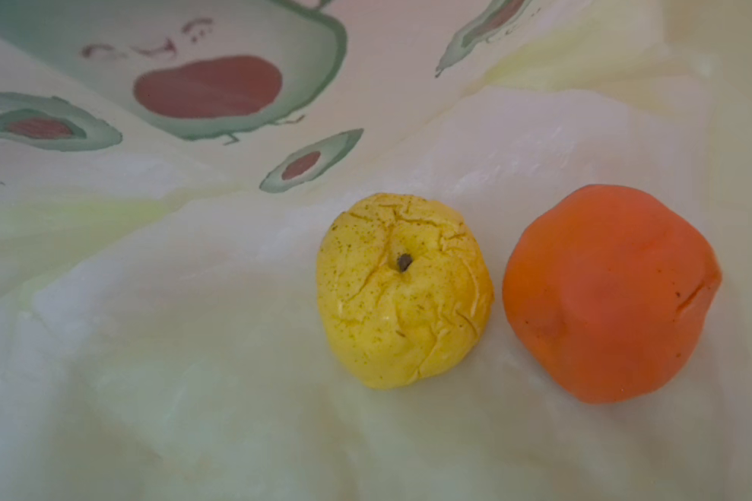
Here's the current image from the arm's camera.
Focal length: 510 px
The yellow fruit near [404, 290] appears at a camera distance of 0.185 meters.
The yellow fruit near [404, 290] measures 0.065 meters across.
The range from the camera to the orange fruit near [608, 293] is 0.171 meters.
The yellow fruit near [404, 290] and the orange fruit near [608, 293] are 0.070 meters apart.
